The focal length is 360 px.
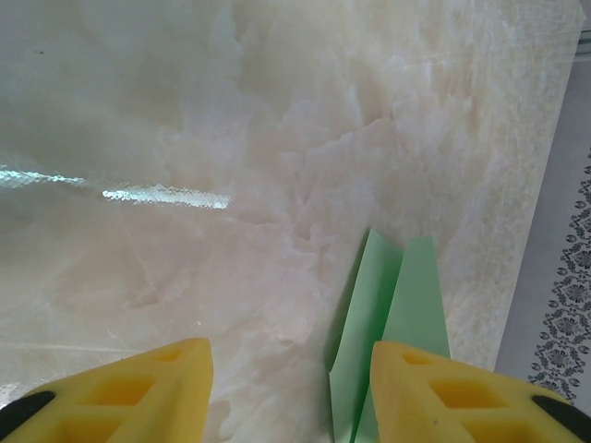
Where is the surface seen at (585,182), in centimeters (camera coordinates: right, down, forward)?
(50.4, -7.2, 61.1)

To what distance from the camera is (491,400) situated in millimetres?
66

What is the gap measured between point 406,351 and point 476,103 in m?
0.303

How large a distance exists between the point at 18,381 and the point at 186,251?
6.7cm

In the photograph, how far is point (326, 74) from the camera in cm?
18.0

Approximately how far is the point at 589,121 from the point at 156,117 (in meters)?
0.749

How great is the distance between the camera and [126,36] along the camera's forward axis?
0.114m

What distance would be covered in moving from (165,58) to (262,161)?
0.057 metres

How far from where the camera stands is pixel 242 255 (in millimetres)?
166

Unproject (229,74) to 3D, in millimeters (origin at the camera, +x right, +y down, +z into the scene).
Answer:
(-24, -59, 142)

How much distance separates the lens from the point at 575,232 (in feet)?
2.030

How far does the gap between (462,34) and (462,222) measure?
0.555ft

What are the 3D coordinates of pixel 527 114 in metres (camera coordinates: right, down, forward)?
(0.289, -0.133, 0.436)

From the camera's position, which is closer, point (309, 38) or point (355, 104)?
point (309, 38)

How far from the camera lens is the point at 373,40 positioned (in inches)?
7.85

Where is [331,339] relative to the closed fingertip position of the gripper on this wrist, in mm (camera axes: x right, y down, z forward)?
(26, 39, 140)

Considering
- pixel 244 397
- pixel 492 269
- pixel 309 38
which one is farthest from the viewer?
pixel 492 269

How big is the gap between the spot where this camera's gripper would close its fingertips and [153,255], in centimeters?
7.0

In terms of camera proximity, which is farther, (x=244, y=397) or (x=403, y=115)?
(x=403, y=115)

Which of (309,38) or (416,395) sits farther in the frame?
(309,38)

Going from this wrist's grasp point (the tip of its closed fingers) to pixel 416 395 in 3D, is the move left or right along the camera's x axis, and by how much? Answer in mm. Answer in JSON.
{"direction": "right", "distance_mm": 22}

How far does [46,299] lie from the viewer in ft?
0.372

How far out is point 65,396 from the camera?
62 millimetres

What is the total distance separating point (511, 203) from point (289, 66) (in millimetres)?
420

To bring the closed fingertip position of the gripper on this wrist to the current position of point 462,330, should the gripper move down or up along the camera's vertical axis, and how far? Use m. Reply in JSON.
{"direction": "down", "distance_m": 0.092}

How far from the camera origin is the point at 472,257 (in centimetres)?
39.9

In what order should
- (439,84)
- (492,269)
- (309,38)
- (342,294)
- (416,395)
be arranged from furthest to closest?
(492,269) → (439,84) → (342,294) → (309,38) → (416,395)
